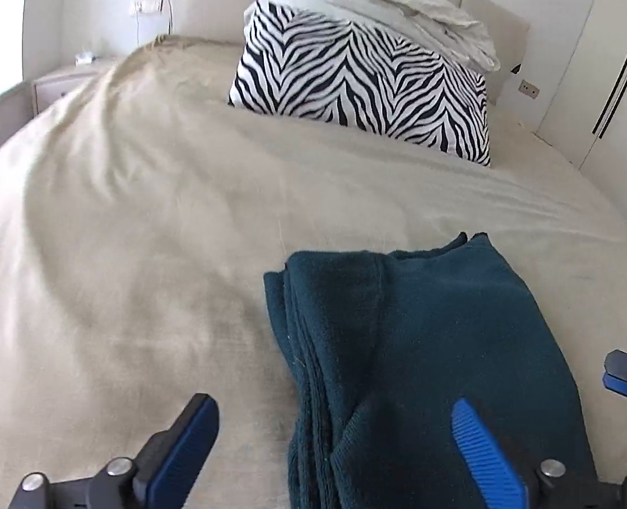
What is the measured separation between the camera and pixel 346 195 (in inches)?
16.29

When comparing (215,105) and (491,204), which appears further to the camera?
(215,105)

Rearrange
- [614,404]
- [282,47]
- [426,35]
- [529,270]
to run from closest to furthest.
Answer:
[614,404] → [529,270] → [282,47] → [426,35]

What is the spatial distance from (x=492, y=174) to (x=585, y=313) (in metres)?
0.392

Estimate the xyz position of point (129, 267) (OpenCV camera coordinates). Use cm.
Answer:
(-15.4, 0.6, 25.9)

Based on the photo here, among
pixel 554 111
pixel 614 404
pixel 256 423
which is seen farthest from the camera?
pixel 554 111

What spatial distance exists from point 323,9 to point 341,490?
0.897 metres

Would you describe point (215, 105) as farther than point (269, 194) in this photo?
Yes

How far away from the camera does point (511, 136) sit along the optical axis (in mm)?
1071

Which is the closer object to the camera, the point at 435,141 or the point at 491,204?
the point at 491,204

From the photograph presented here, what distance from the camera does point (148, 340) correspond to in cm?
21.0

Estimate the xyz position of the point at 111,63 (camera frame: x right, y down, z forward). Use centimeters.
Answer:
(-102.1, -100.5, 132.0)

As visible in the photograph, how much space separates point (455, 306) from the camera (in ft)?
0.812

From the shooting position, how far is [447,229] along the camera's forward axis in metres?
0.408

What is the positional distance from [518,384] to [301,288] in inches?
6.91

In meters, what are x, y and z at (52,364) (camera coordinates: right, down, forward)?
(-0.178, 0.066, 0.174)

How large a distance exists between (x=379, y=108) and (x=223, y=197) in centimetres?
45.5

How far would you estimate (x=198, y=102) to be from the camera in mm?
615

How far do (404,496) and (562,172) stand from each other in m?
1.168

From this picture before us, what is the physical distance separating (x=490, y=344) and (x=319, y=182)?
285 millimetres

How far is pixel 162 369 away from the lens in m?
0.196

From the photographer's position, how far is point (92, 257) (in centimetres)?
25.7

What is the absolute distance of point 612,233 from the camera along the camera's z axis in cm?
63.0
